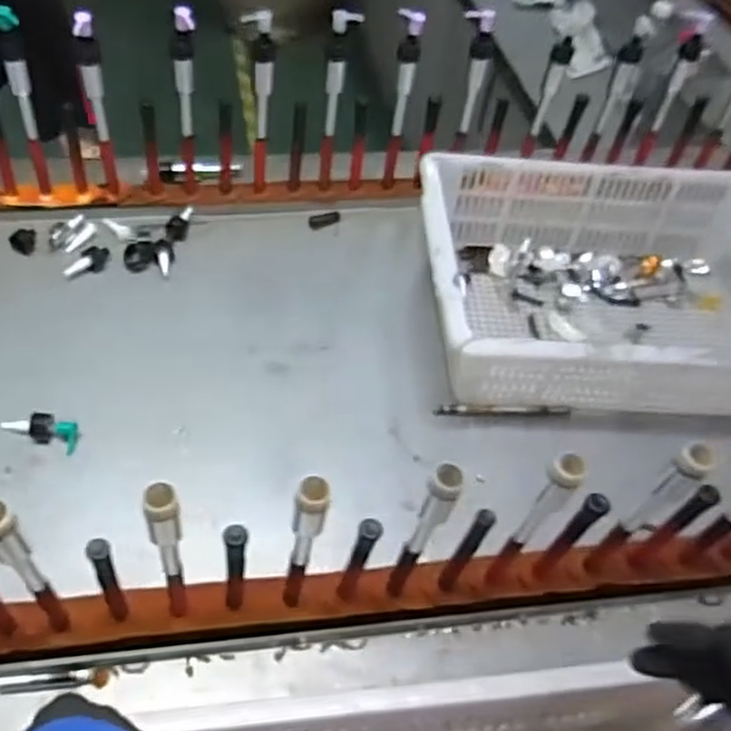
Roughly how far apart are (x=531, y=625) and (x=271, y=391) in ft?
1.27

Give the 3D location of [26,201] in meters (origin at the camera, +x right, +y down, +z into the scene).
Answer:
(-0.493, -0.235, 0.986)

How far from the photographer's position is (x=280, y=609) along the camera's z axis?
65.9cm

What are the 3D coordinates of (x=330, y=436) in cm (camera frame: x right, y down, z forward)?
(-4.4, 8.5, 81.0)

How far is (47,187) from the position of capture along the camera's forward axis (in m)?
0.99

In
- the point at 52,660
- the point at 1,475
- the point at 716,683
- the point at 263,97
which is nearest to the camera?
the point at 716,683

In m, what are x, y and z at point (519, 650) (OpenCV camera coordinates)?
(0.150, 0.284, 0.688)

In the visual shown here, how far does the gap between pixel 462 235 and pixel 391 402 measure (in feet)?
1.14

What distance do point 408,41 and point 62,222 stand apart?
1.757ft

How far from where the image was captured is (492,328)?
3.212 feet

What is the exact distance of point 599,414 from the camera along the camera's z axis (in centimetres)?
90.8

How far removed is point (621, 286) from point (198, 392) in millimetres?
633

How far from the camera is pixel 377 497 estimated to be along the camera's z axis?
768 millimetres

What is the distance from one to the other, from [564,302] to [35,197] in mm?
777

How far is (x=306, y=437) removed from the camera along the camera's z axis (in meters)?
0.81

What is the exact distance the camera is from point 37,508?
0.71 meters

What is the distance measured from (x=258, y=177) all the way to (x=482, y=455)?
0.53 meters

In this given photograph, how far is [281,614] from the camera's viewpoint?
0.66 m

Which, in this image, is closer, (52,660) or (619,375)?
(52,660)

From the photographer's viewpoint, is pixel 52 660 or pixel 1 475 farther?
pixel 1 475

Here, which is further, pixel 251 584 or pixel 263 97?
pixel 263 97

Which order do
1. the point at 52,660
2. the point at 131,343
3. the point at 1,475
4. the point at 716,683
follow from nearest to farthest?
1. the point at 716,683
2. the point at 52,660
3. the point at 1,475
4. the point at 131,343

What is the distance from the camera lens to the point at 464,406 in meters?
0.86
